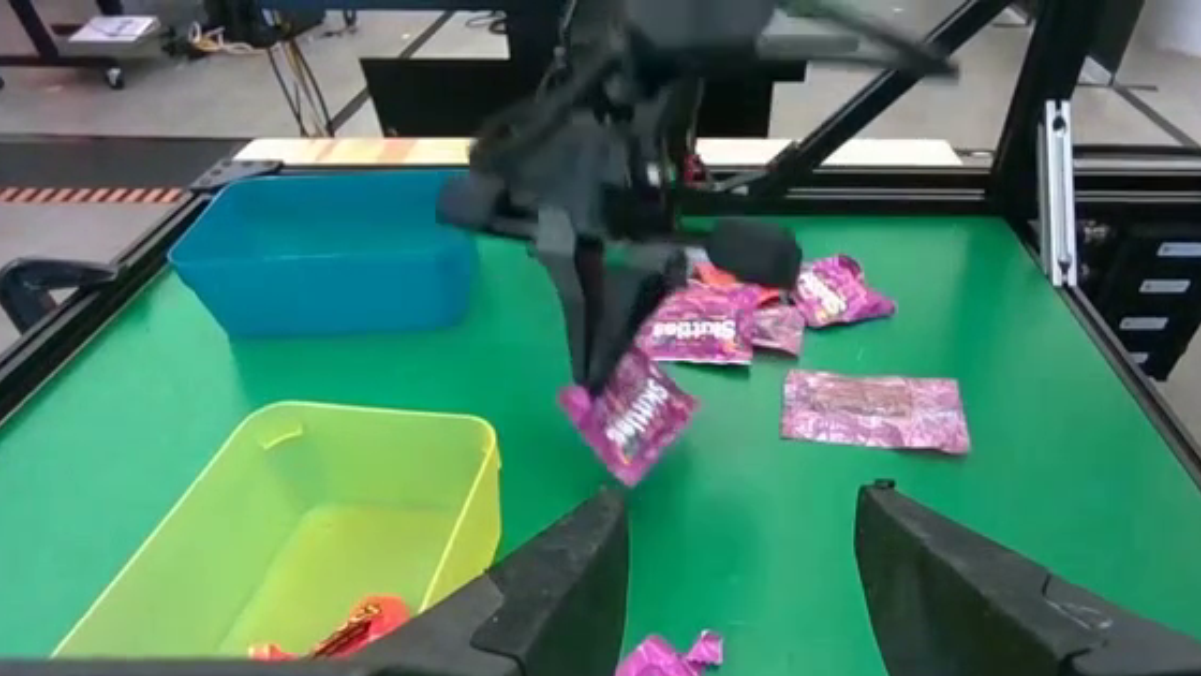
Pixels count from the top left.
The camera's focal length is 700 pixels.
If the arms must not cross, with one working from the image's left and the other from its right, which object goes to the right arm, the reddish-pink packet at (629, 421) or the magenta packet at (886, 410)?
the magenta packet
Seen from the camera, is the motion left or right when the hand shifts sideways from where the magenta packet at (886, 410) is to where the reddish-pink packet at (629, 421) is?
left
